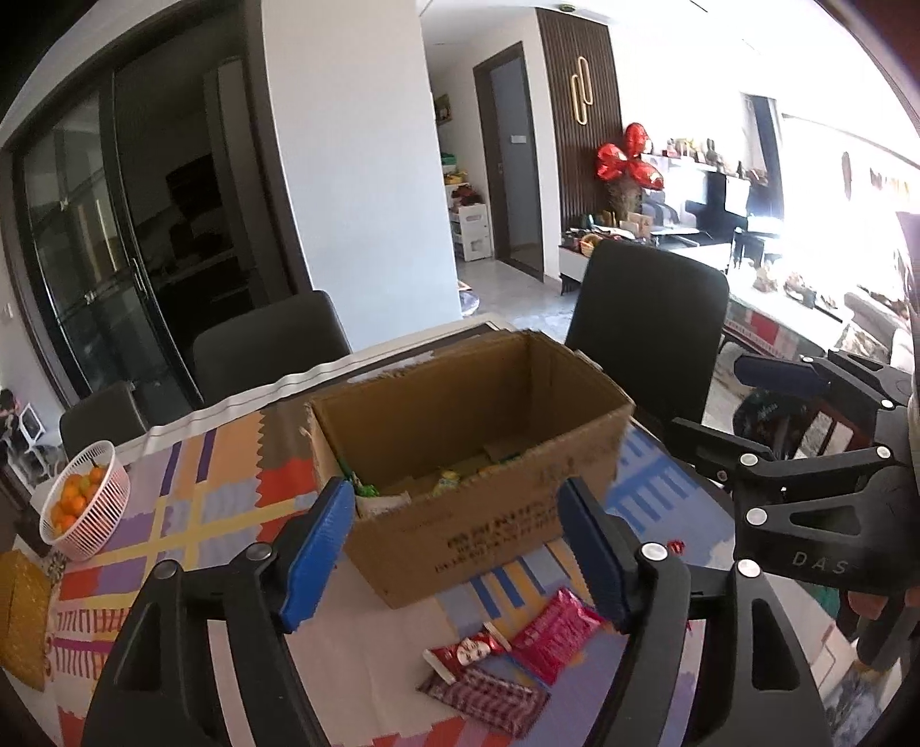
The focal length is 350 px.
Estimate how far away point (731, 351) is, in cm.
173.5
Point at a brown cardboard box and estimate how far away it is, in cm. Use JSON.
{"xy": [503, 392], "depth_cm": 38.0}
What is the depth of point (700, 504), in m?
0.312
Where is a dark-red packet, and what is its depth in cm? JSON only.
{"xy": [557, 634], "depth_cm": 23.0}
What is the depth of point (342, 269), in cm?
128.6
